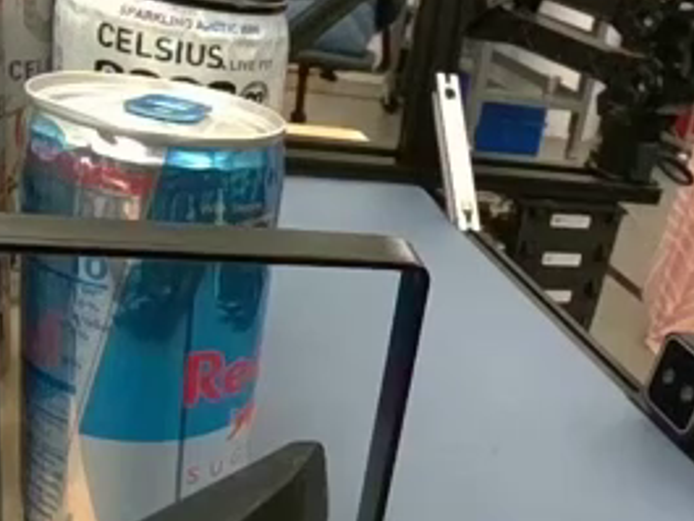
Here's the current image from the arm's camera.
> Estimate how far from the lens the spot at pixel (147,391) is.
6.7 in
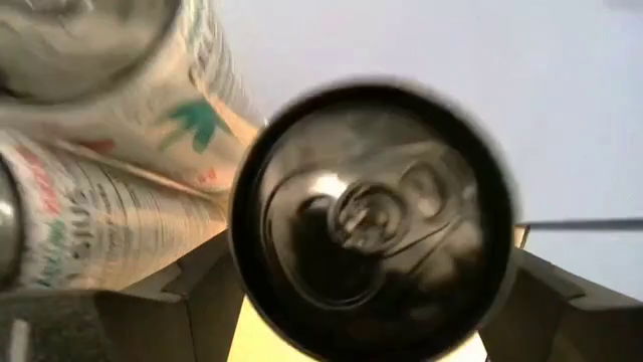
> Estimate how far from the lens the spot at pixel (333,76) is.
11.7 in
